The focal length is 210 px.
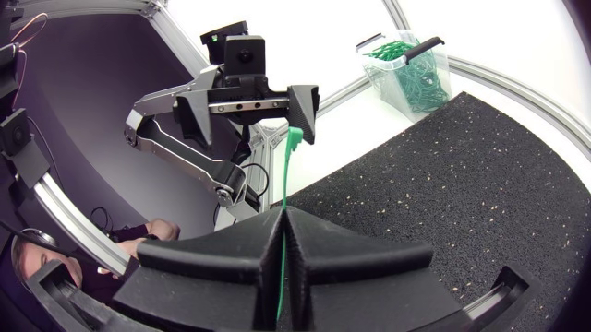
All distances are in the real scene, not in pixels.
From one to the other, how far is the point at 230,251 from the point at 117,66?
2157 mm

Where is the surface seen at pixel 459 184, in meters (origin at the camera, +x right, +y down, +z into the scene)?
(0.279, 0.048, 0.253)

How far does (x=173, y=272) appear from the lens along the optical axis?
3.7 centimetres

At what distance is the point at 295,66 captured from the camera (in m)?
0.726

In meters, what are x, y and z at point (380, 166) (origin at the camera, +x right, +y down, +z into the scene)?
(0.193, 0.022, 0.401)

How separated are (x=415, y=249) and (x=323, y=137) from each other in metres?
0.621

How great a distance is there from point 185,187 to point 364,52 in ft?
5.392

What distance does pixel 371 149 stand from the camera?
0.453 m

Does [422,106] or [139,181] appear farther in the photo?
[139,181]

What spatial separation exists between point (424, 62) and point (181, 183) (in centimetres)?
177.8

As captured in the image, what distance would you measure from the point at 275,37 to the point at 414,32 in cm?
46.4

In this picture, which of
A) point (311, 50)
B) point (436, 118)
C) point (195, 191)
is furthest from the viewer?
point (195, 191)

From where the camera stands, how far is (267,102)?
220 millimetres

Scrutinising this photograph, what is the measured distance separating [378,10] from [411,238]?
77.2 centimetres

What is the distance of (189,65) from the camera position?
0.655m

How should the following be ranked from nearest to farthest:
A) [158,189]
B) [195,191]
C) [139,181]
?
[139,181] < [158,189] < [195,191]

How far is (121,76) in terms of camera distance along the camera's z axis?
1.355 metres

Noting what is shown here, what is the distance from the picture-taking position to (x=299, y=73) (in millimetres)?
739

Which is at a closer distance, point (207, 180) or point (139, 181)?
point (207, 180)

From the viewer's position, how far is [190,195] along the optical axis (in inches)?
64.11

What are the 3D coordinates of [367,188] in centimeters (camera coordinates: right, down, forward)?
(15.5, 6.4, 38.4)

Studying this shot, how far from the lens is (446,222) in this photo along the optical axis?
0.231 meters

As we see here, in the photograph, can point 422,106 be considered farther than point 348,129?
No
